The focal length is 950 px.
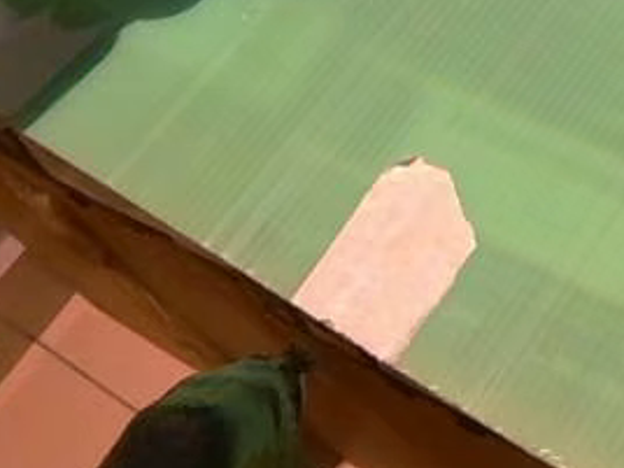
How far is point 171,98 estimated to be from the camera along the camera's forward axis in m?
0.27

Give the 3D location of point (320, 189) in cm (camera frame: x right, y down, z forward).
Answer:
(0.3, -1.1, 24.3)

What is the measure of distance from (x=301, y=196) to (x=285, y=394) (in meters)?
0.15

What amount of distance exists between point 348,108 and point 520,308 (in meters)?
0.07

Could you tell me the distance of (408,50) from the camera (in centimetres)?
25.5

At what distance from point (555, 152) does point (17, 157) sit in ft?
0.59

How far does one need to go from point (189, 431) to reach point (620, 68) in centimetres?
19.1

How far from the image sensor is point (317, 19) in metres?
0.27

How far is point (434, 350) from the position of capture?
0.22 meters

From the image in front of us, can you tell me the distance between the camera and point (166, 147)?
0.859ft

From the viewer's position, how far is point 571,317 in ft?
0.69

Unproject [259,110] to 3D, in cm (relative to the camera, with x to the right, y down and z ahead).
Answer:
(-1.3, -3.3, 25.9)

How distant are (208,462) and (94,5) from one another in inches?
9.33

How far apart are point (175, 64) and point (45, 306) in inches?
25.69

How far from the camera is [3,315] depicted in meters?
0.86

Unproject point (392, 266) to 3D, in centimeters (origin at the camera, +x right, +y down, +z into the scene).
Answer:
(2.0, 0.8, 22.8)

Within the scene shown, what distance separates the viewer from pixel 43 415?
850mm

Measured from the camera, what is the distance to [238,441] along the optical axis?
0.08m
